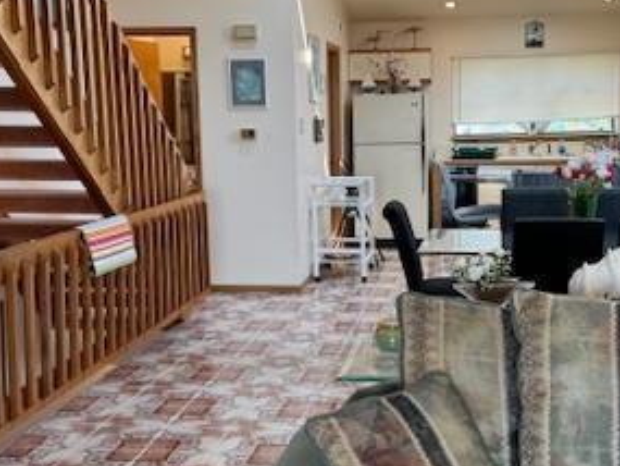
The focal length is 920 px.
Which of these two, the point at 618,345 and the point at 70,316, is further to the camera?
the point at 70,316

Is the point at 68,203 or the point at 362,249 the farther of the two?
the point at 362,249

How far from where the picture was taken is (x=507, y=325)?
2.20 m

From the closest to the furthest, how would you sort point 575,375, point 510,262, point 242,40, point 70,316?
1. point 575,375
2. point 510,262
3. point 70,316
4. point 242,40

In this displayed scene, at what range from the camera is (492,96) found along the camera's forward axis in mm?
9859

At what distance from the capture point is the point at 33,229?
5572 millimetres

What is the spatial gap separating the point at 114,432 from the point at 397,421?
2.42 meters

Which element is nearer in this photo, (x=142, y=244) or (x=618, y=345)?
(x=618, y=345)

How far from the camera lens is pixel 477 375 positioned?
2.17 meters

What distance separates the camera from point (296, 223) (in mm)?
7062

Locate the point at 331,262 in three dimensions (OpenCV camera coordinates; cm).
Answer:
(19, 25, 803)

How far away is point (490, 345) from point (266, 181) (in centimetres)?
497

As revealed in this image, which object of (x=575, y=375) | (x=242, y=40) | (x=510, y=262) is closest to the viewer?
(x=575, y=375)

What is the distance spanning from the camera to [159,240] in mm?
5700

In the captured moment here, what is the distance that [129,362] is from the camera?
534 cm

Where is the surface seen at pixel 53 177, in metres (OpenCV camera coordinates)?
(-1.34, -0.29, 4.89)

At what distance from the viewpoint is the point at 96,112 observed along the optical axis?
15.5 ft

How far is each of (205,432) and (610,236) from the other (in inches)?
83.3

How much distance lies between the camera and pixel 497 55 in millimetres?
9798

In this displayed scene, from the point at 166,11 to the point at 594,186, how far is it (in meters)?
3.76

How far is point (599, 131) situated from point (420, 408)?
26.9 feet

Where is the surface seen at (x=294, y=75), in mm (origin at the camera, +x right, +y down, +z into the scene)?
(-111, -1175, 6877)

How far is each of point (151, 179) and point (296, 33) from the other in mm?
1895
